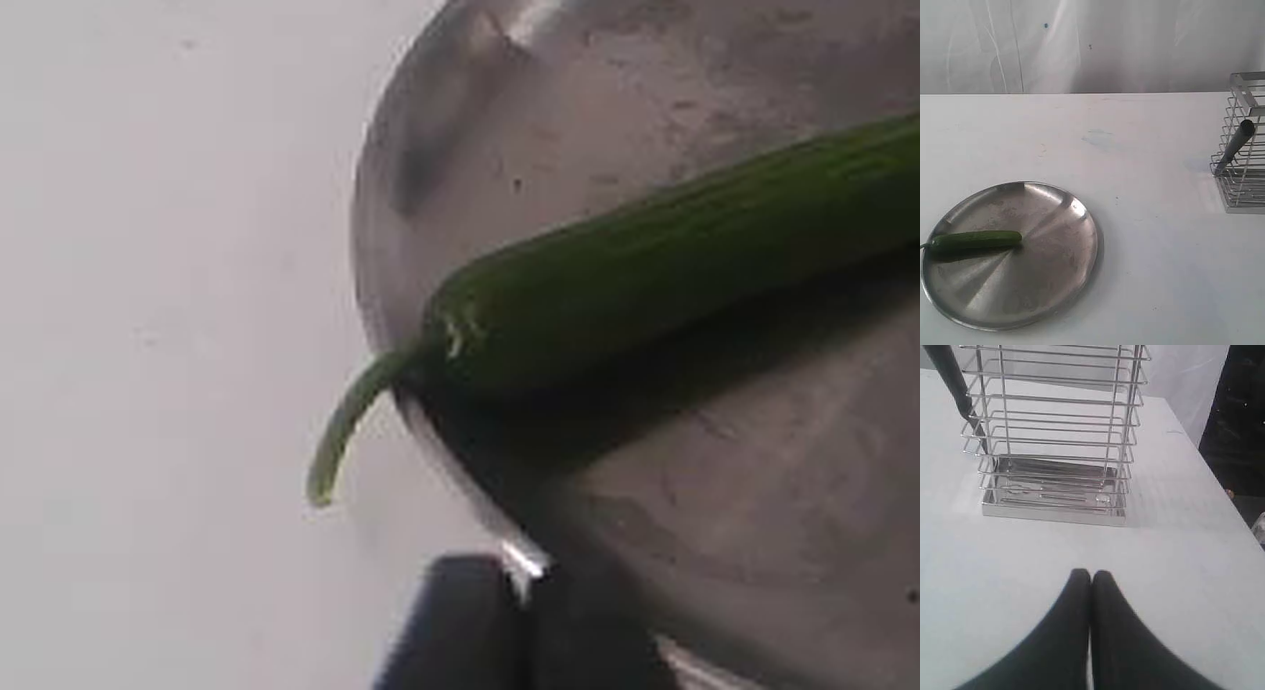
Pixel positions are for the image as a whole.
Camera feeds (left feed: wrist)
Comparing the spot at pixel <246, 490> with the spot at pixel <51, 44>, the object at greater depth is the spot at pixel <51, 44>.
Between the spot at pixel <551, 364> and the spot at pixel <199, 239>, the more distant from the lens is the spot at pixel <199, 239>.
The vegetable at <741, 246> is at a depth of 306 mm.
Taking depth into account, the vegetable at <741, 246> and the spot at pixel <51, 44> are 183 mm apart.
